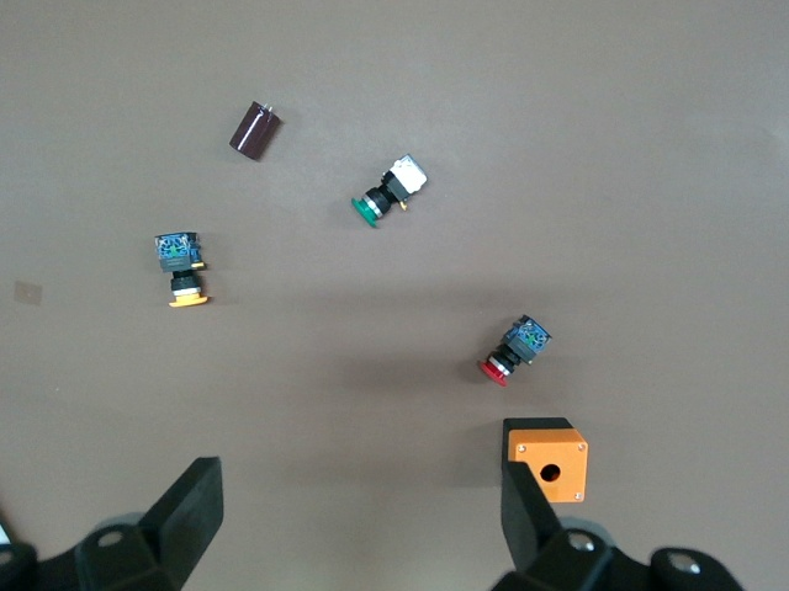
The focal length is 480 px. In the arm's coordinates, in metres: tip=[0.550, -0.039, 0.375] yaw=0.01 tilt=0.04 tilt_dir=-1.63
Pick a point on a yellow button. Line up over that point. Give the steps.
Yellow button: at (181, 265)
Spot straight below the gripper: (385, 299)
Gap right in the picture ≈ -0.214 m
Gap up in the picture ≈ 0.044 m
Picture right, in the arm's axes = (cos(yaw), sin(yaw)) = (cos(0.01), sin(0.01)) = (1.000, 0.010)
Picture up, in the arm's axes = (-sin(yaw), cos(yaw)) = (-0.010, 1.000)
Move = gap right × picture right + gap up × picture up = -0.214 × (1.000, 0.010) + 0.044 × (-0.010, 1.000) = (-0.214, 0.042) m
New position = tip + move = (0.550, -0.039) + (-0.214, 0.042) = (0.336, 0.003) m
Length of the move = √((-0.214)² + 0.042²) = 0.218 m
Lined up before the move (within 0.02 m)? 0.218 ≥ 0.02, so no
